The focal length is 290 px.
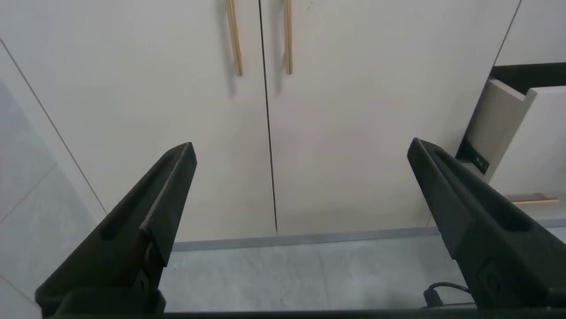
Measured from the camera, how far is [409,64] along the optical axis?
1.608 feet

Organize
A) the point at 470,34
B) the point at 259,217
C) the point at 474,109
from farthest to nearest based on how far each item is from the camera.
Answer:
the point at 259,217 → the point at 474,109 → the point at 470,34

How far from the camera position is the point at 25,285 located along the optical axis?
0.483 metres

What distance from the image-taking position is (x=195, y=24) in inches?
16.73

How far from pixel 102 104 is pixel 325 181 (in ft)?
1.485

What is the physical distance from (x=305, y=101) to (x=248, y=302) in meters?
0.510

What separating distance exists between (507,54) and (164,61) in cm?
57.7

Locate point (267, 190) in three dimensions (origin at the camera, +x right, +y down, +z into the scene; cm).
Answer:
(-3.2, 6.3, 64.1)

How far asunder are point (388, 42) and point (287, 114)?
20.5cm

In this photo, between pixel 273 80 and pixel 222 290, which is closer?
pixel 273 80

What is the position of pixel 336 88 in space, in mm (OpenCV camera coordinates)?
(96, -128, 506)

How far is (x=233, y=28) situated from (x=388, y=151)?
1.278ft

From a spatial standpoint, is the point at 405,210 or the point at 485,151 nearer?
the point at 485,151

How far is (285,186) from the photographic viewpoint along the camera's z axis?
64.0 cm

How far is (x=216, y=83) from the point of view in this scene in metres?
0.483

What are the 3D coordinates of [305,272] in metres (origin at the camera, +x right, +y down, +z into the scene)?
(0.062, 0.293, 0.758)

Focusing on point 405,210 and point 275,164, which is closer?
point 275,164

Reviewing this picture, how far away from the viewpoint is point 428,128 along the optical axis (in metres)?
0.576

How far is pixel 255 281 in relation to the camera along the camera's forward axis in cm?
74.4

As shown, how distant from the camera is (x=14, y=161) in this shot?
18.39 inches

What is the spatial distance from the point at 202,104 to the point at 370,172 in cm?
37.9

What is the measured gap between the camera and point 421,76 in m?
0.506

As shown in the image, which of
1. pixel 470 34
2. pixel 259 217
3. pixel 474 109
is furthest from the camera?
pixel 259 217
